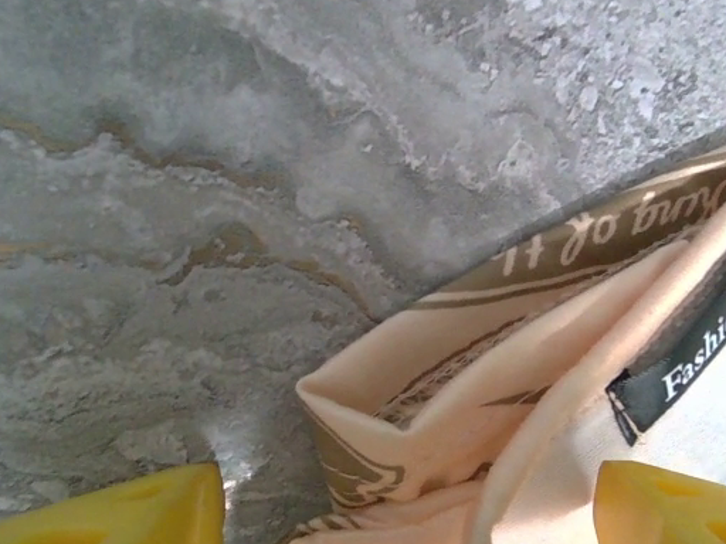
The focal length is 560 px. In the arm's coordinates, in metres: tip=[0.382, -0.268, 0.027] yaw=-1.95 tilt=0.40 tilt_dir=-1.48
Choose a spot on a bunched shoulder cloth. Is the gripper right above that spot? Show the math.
Bunched shoulder cloth: pixel (506, 414)
Spot straight below the gripper: (407, 494)
Offset right in the image ≈ 0.016 m
Offset up in the image ≈ 0.013 m
Image right, in the arm's axes = (cos(yaw), sin(yaw)) = (cos(-1.95), sin(-1.95)) = (-0.370, -0.929)
Image up, in the arm's axes = (-sin(yaw), cos(yaw)) = (0.929, -0.370)
Move = offset right * image right + offset up * image up = 0.016 * (-0.370, -0.929) + 0.013 * (0.929, -0.370) = (0.006, -0.020) m
New position = tip + move = (0.382, -0.268) + (0.006, -0.020) = (0.388, -0.288) m
Length of the move = sqrt(0.006^2 + (-0.020)^2) = 0.021 m
Lined up (within 0.02 m)? 0.021 >= 0.02, so no
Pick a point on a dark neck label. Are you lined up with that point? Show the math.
Dark neck label: pixel (705, 327)
Spot straight below the gripper: (407, 494)
Offset right in the image ≈ 0.056 m
Offset up in the image ≈ 0.024 m
Image right, in the arm's axes = (cos(yaw), sin(yaw)) = (cos(-1.95), sin(-1.95)) = (-0.370, -0.929)
Image up, in the arm's axes = (-sin(yaw), cos(yaw)) = (0.929, -0.370)
Move = offset right * image right + offset up * image up = 0.056 * (-0.370, -0.929) + 0.024 * (0.929, -0.370) = (0.002, -0.061) m
New position = tip + move = (0.382, -0.268) + (0.002, -0.061) = (0.384, -0.329) m
Length of the move = sqrt(0.002^2 + (-0.061)^2) = 0.061 m
Lined up (within 0.02 m)? 0.061 >= 0.02, so no
